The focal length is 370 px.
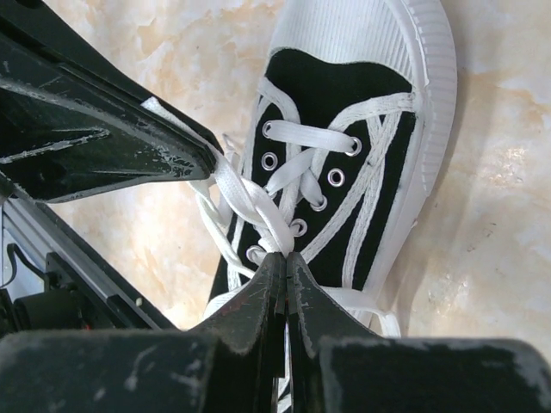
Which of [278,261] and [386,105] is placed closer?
[278,261]

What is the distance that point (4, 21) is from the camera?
0.123 metres

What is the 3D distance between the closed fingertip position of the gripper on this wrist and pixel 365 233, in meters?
0.043

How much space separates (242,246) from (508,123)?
0.448ft

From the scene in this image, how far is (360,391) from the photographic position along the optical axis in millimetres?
30

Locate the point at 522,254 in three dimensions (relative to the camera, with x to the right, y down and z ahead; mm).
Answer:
(113, 22, 162)

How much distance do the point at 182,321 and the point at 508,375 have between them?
34.6 cm

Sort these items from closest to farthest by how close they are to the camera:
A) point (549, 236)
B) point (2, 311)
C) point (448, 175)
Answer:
point (549, 236)
point (448, 175)
point (2, 311)

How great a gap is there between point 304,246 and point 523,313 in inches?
4.18

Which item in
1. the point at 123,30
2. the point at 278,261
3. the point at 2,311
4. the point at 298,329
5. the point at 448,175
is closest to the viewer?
the point at 298,329

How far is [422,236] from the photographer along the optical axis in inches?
7.54

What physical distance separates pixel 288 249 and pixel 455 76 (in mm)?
108

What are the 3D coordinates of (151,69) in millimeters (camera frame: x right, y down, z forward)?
(-110, -122, 336)

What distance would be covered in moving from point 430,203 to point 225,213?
0.105 meters

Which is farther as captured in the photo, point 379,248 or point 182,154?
point 379,248

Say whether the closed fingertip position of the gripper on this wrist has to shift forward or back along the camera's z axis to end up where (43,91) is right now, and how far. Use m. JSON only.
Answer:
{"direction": "back", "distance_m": 0.029}

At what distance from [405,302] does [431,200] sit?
58 millimetres

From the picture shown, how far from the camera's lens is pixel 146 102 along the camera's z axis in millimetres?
131

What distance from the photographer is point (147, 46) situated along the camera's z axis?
1.100 ft

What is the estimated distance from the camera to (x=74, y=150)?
0.149 meters

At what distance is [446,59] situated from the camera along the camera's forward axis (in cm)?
15.8

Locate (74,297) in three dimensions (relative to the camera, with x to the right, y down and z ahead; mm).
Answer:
(-241, 109, 457)

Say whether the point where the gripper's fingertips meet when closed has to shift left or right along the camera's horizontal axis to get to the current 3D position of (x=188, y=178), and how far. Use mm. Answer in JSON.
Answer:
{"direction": "left", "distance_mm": 36}

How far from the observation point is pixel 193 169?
0.136 metres

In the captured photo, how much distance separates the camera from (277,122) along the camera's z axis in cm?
18.1

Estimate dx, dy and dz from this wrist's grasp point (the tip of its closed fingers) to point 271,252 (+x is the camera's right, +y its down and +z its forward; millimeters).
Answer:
(-5, -3, 1)

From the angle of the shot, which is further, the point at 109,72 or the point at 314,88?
the point at 314,88
